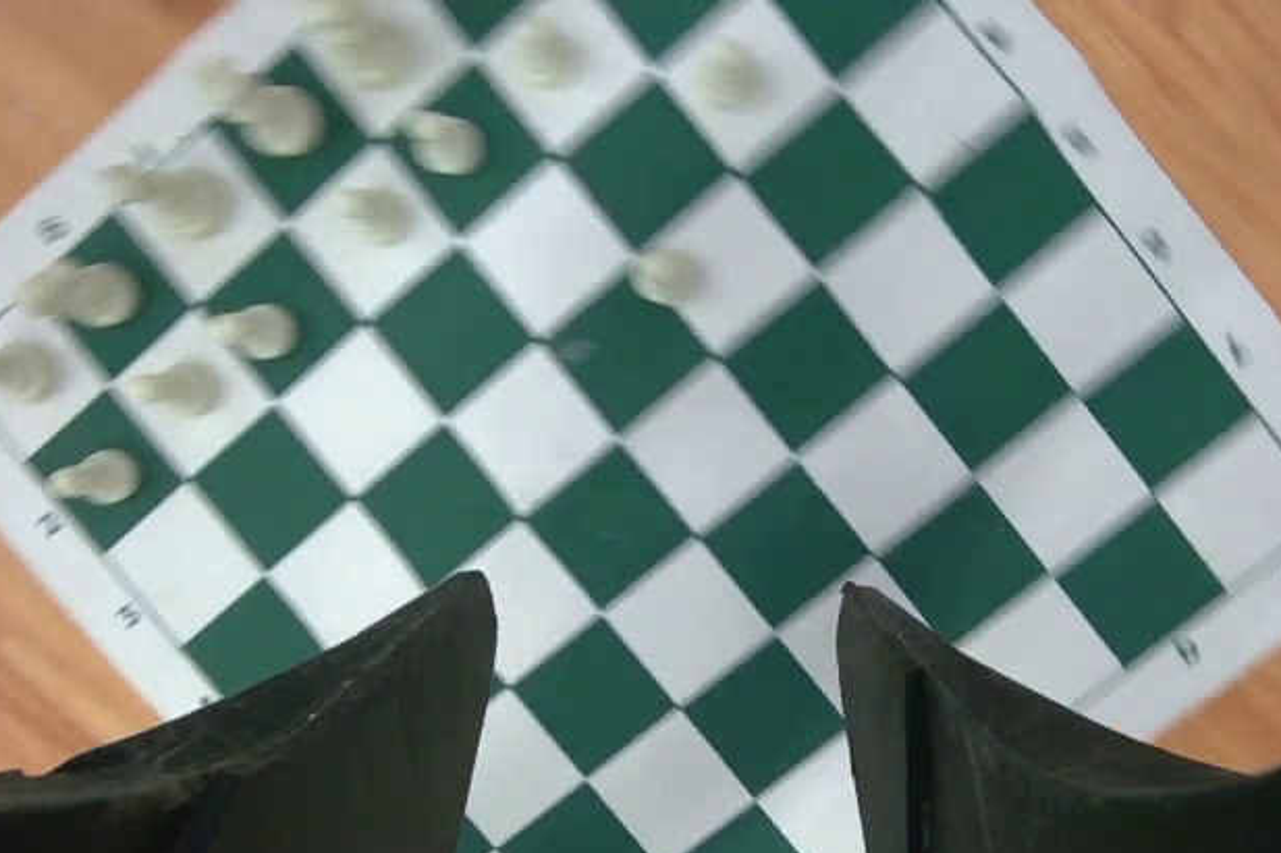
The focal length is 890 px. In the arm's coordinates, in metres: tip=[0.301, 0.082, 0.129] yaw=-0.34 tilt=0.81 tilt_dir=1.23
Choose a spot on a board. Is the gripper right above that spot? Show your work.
Board: at (978, 403)
Spot straight below the gripper: (686, 527)
Error right in the image ≈ 0.085 m
Error up in the image ≈ 0.035 m
Image right, in the arm's axes = (cos(yaw), sin(yaw)) = (cos(-0.34), sin(-0.34)) = (0.943, -0.333)
Image up, in the arm's axes = (-sin(yaw), cos(yaw)) = (0.333, 0.943)
Move = error right × image right + error up × image up = 0.085 × (0.943, -0.333) + 0.035 × (0.333, 0.943) = (0.092, 0.005) m
New position = tip + move = (0.301, 0.082) + (0.092, 0.005) = (0.393, 0.087) m
Length of the move = √(0.092² + 0.005²) = 0.092 m
Lined up (within 0.02 m)? 0.092 ≥ 0.02, so no
